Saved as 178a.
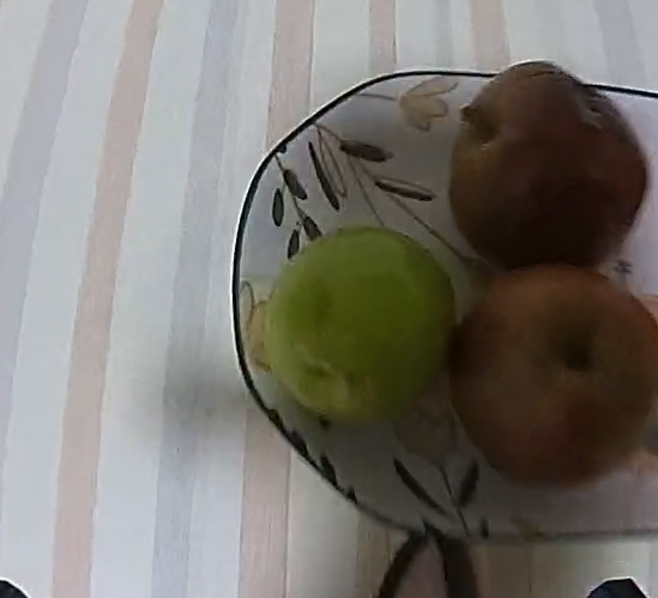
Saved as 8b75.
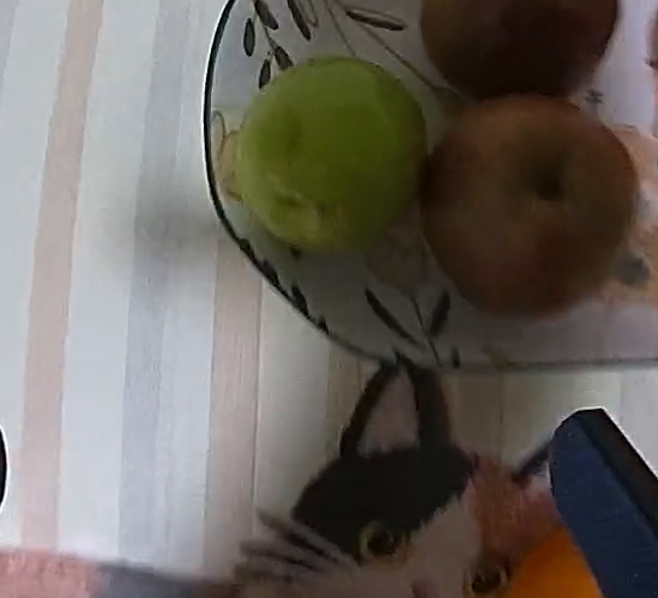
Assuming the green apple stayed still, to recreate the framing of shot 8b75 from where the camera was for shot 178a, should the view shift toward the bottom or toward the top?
Toward the bottom.

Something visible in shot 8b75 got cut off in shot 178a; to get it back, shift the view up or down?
Down.

